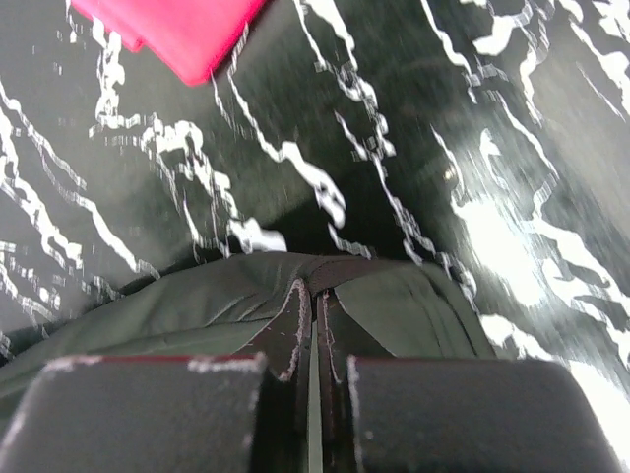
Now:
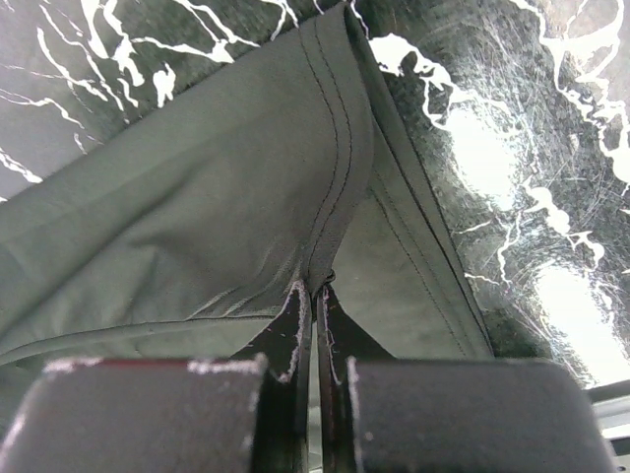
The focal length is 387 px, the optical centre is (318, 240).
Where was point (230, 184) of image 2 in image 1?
hidden
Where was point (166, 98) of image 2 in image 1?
hidden
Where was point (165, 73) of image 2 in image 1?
hidden
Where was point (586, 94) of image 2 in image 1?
out of view
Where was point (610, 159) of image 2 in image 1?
out of view
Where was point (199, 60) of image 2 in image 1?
hidden
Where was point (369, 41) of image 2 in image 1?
[479, 319]
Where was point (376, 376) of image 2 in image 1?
on the gripper
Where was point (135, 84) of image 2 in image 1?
hidden
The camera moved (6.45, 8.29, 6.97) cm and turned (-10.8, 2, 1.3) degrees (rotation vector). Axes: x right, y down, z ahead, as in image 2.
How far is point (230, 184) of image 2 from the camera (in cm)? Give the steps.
Same point in image 1: hidden, so can't triangulate
Depth ≈ 20.5 cm
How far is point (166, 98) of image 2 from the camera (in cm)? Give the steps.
Same point in image 1: hidden, so can't triangulate
Depth ≈ 18.9 cm
